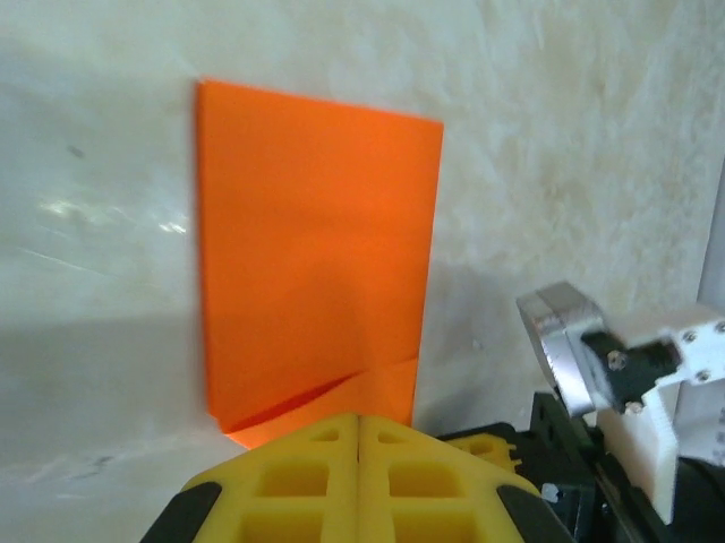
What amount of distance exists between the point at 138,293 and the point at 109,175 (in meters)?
0.032

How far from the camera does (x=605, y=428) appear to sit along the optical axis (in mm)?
176

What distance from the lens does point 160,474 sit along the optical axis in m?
0.134

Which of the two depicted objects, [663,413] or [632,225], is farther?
[632,225]

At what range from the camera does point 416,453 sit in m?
0.074

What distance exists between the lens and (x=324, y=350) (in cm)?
16.3

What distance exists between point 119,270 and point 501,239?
0.606 ft

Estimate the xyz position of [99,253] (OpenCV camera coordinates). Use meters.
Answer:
(-0.066, -0.006, 0.114)

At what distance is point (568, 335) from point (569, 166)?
6.41 inches

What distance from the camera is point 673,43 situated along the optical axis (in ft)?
1.195

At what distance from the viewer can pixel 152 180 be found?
0.393 ft

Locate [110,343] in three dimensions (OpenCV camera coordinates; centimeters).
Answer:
(-6.6, 1.8, 11.9)

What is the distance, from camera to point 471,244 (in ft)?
0.723

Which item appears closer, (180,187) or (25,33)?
(25,33)

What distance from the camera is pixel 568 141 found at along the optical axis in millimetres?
270

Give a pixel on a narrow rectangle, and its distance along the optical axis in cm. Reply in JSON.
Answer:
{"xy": [310, 249], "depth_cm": 15.3}

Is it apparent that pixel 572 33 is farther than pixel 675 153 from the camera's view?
No

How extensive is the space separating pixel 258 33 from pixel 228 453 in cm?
13.4
